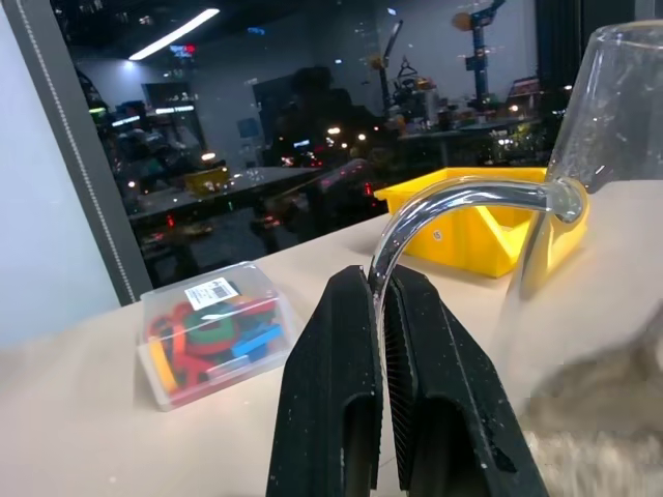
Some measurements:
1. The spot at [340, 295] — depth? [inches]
That's 3.1 inches.
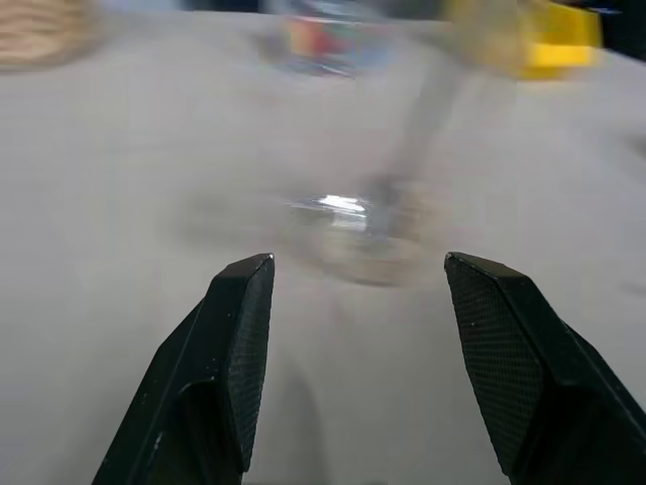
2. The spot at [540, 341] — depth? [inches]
That's 2.5 inches.
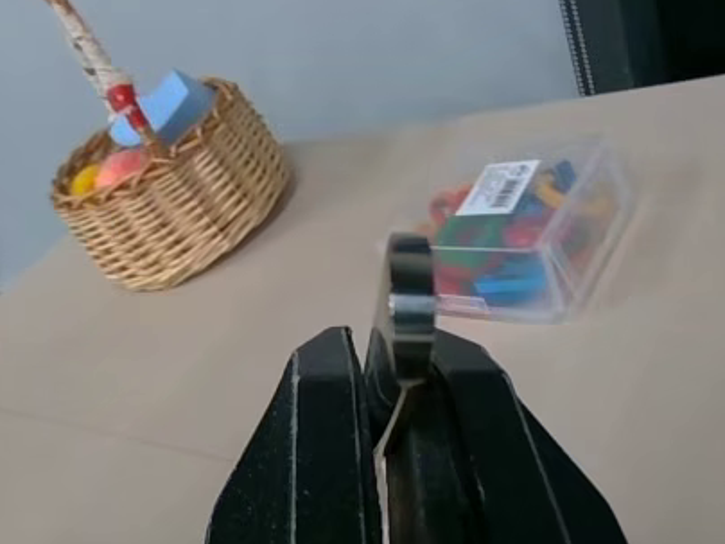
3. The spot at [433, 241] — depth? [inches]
That's 15.9 inches.
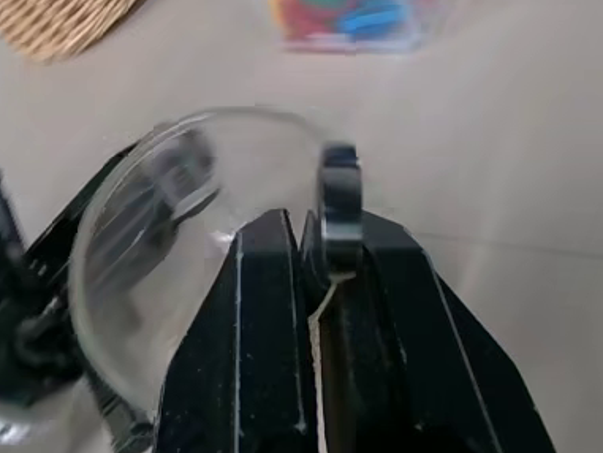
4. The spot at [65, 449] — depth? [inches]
That's 12.5 inches.
